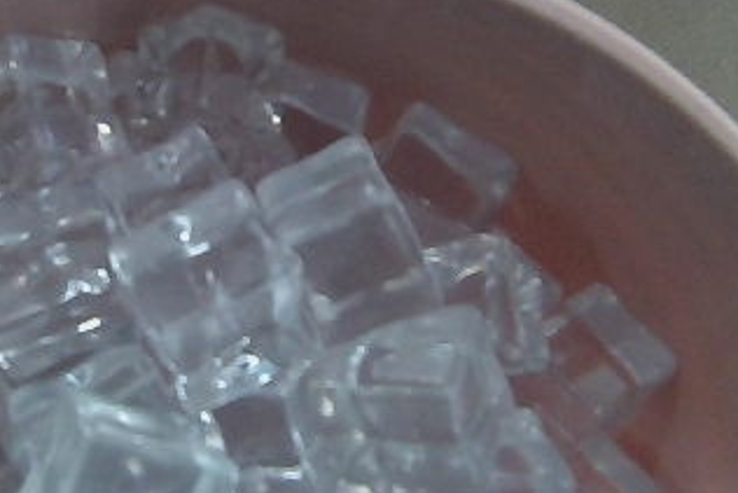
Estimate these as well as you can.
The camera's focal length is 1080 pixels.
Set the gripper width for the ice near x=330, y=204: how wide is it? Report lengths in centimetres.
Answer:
1.8 cm.
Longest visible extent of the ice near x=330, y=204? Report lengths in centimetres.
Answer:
2.8 cm.
